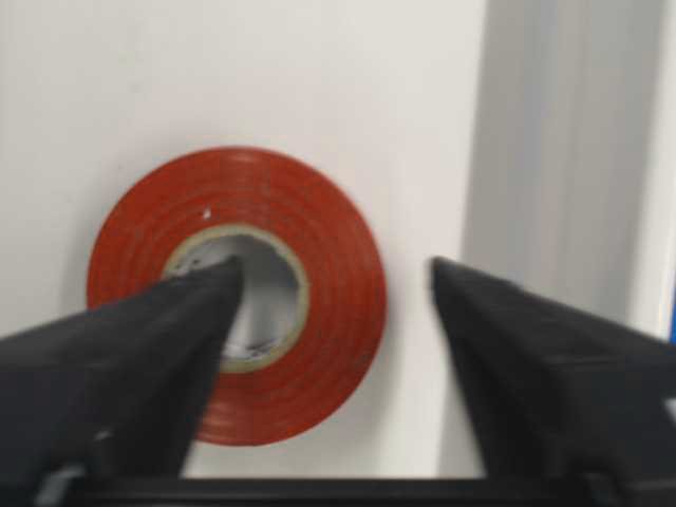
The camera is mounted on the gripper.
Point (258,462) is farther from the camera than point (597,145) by 29 mm.
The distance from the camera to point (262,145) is 183 mm.
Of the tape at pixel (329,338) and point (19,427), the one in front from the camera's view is point (19,427).
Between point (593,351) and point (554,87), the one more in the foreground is point (593,351).
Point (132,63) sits 185 mm from the camera.
